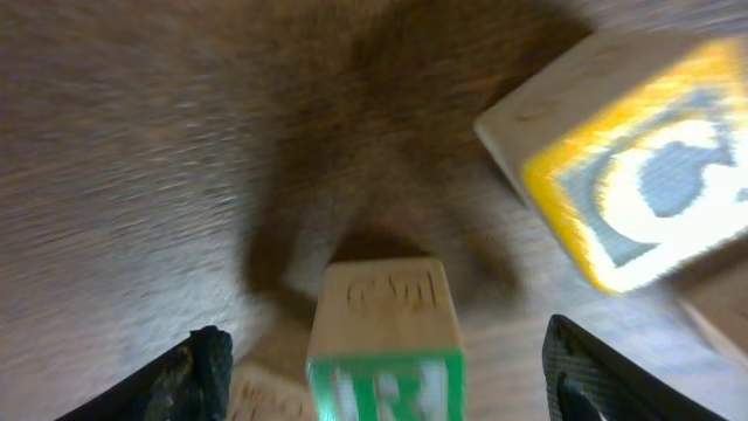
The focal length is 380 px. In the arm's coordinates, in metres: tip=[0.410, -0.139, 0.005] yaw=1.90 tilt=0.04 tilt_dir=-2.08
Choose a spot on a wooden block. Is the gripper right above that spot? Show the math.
Wooden block: pixel (715, 298)
Going straight down, the gripper lands at: (370, 345)
Gap right in the picture ≈ 0.086 m
Gap up in the picture ≈ 0.013 m
Picture right, in the arm's axes = (cos(yaw), sin(yaw)) = (cos(1.90), sin(1.90)) = (-0.323, 0.946)
Picture up, in the arm's axes = (-sin(yaw), cos(yaw)) = (-0.946, -0.323)
Move = gap right * picture right + gap up * picture up = 0.086 * (-0.323, 0.946) + 0.013 * (-0.946, -0.323) = (-0.040, 0.077) m
Goal = tip + move = (0.410, -0.139) + (-0.040, 0.077) = (0.370, -0.062) m
Length of the move = sqrt((-0.040)^2 + 0.077^2) = 0.087 m
Lined up (within 0.02 m)? 0.087 >= 0.02, so no
